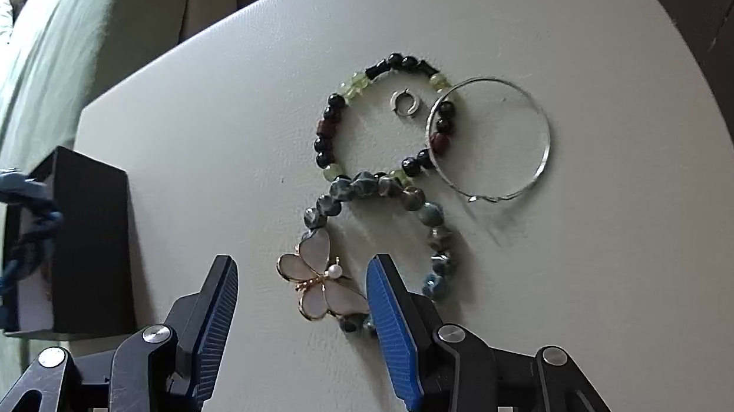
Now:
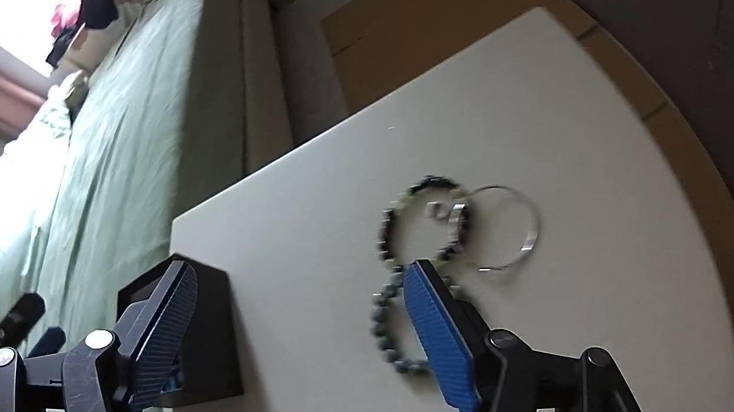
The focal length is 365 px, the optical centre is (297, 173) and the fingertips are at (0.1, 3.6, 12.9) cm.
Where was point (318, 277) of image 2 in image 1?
[232, 184]
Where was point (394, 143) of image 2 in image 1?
[349, 15]
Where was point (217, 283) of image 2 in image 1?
[111, 187]
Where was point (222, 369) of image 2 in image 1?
[113, 301]
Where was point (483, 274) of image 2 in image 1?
[468, 203]
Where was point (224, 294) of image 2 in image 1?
[121, 201]
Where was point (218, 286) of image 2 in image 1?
[114, 190]
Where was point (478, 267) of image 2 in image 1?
[461, 193]
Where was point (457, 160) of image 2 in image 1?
[437, 41]
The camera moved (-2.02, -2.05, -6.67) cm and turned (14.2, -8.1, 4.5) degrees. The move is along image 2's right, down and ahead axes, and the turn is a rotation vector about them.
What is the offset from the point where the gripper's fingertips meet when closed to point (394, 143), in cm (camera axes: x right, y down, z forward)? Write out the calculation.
Same point in image 1: (349, 15)
Lens distortion: too large to triangulate
Depth by eye ≈ 25.4 cm
Right of the camera ≈ 6.9 cm
Down from the camera ≈ -2.1 cm
From the fingertips = (right, down, depth) - fingertips = (6.9, -2.1, 25.4) - (0.1, 3.6, 12.9) = (6.8, -5.7, 12.5) cm
Between the fingers? no
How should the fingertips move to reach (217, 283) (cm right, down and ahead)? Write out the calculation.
Same point in image 1: (111, 187)
Lens distortion: too large to triangulate
Depth by eye ≈ 29.0 cm
Right of the camera ≈ -6.8 cm
Down from the camera ≈ 9.3 cm
From the fingertips = (right, down, depth) - fingertips = (-6.8, 9.3, 29.0) - (0.1, 3.6, 12.9) = (-6.9, 5.7, 16.1) cm
Between the fingers? no
